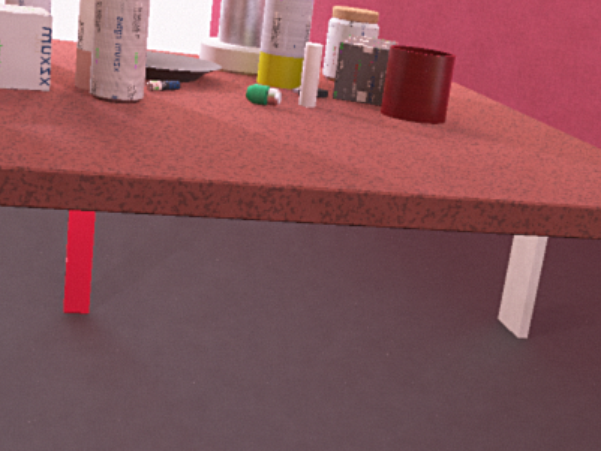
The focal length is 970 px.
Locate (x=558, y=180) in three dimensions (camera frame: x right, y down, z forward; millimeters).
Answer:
(243, -43, 902)

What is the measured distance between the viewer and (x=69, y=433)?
2.108 m

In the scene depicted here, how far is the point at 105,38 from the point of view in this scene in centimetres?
97.0

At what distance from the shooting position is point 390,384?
99.35 inches

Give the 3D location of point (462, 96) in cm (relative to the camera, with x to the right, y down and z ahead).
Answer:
(23.4, -18.6, 139.2)

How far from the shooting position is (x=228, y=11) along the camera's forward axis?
4.292 ft

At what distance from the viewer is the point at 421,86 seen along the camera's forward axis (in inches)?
43.49

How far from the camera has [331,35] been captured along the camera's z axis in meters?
1.347

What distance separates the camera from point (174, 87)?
3.621 ft

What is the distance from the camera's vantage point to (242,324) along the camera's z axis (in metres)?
2.802

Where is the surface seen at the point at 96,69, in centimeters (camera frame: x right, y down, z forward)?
(-20.0, -15.4, 98.3)

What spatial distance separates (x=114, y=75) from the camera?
97.8cm
